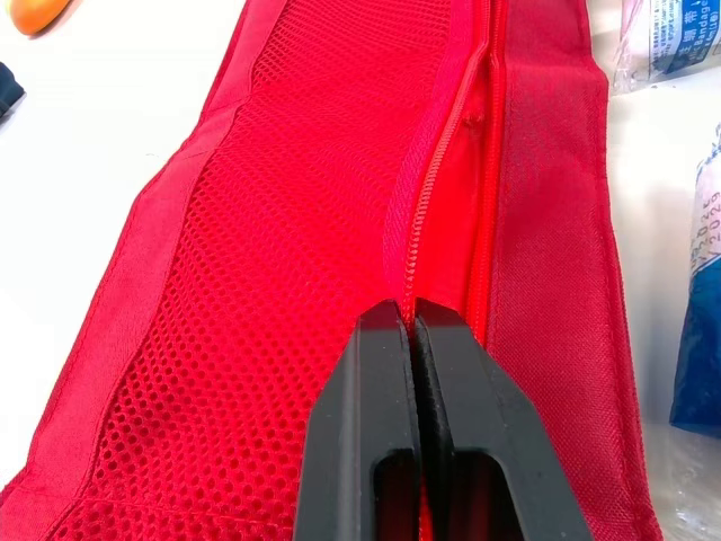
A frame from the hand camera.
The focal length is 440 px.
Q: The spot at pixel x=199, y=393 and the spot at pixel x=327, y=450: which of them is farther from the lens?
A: the spot at pixel x=199, y=393
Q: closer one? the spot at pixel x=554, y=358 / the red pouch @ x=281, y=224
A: the spot at pixel x=554, y=358
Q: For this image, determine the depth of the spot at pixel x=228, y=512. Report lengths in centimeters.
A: 10.4 centimetres
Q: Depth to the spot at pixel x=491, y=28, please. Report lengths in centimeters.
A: 15.5 centimetres
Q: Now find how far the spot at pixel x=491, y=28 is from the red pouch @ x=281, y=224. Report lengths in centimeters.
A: 10.1 centimetres
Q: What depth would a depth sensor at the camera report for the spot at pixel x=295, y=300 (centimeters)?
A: 12.5 centimetres
